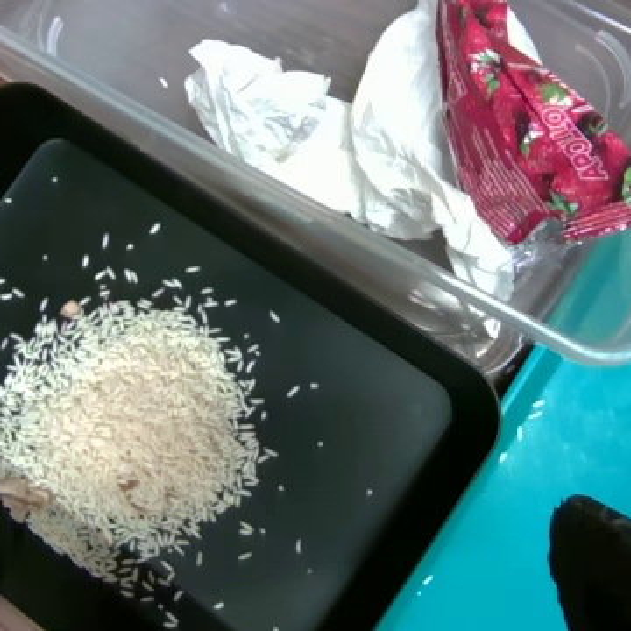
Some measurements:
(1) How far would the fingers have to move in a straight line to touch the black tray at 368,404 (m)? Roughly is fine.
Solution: That's about 0.17 m.
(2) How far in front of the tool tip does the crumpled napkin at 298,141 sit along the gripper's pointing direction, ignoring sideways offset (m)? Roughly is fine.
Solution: 0.17 m.
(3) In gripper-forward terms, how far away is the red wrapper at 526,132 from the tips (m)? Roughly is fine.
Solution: That'd be 0.15 m.
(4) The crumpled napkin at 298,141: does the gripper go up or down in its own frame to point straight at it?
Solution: For pointing at the crumpled napkin at 298,141, the required vertical shift in the gripper's own frame is up.
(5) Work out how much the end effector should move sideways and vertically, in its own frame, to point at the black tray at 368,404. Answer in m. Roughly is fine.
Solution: The in-plane displacement from the gripper axis to the black tray at 368,404 amounts to 0.04 m to the right and 0.08 m down.
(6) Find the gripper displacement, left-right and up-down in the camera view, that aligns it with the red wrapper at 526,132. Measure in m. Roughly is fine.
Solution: Jog 0.09 m to the right and 0.04 m up.
